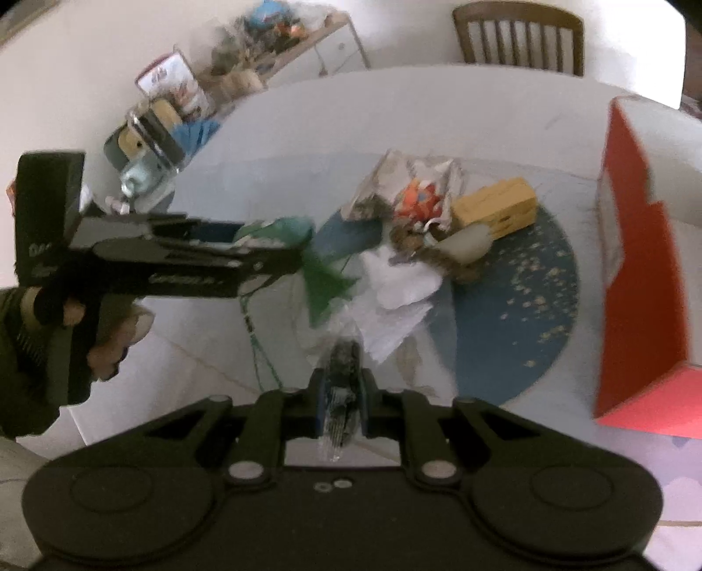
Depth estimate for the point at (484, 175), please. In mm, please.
Depth: 280 mm.
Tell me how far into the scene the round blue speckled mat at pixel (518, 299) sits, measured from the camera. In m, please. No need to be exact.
About 0.21 m.
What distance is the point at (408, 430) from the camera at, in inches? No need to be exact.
That's 3 in.
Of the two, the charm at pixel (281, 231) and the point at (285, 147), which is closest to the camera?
The charm at pixel (281, 231), I think.
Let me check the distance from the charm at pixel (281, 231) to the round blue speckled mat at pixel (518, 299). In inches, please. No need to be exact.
About 7 in, straight-line.
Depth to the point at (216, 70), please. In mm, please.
Around 741 mm.
